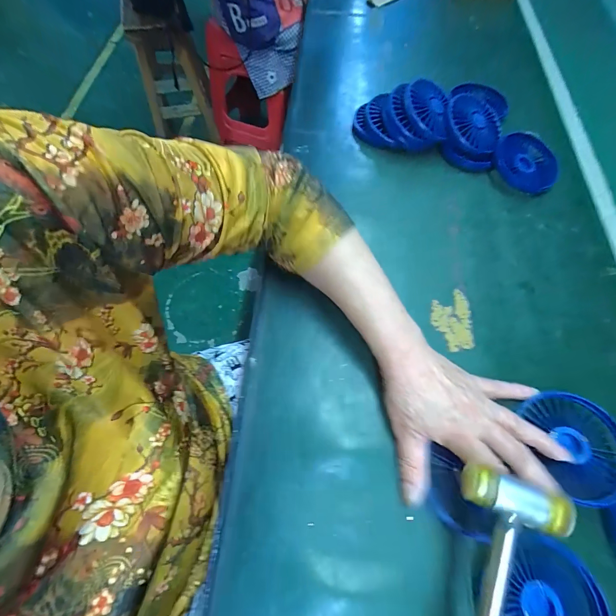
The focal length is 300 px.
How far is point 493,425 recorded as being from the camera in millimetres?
246

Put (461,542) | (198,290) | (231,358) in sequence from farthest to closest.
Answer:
1. (198,290)
2. (231,358)
3. (461,542)

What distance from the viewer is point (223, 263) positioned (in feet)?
3.721

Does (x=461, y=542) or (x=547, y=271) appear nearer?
(x=461, y=542)

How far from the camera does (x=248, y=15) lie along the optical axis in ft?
2.490

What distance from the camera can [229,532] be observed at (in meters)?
0.247

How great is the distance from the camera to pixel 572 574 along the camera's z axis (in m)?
0.225

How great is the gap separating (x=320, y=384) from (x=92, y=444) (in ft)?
0.597

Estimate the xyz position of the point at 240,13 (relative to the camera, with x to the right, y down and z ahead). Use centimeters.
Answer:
(-16.4, -71.5, 73.9)

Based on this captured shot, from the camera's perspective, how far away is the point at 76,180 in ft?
0.519

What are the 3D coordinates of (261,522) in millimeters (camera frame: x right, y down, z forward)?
(-38, 175, 249)

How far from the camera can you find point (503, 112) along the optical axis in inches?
17.57

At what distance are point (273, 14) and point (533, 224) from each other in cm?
82.2

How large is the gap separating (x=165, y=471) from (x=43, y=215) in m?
0.195

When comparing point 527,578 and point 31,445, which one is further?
point 527,578

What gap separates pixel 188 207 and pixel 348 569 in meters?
0.298

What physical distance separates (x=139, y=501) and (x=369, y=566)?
0.596 ft

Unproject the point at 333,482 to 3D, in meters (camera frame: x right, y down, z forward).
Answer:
(0.022, 0.148, 0.259)

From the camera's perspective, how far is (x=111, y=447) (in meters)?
0.213

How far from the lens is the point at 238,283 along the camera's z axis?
3.701ft

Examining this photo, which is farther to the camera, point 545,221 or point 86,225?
point 545,221

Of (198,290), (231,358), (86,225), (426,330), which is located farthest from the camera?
(198,290)

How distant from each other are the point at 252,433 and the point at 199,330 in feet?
2.856
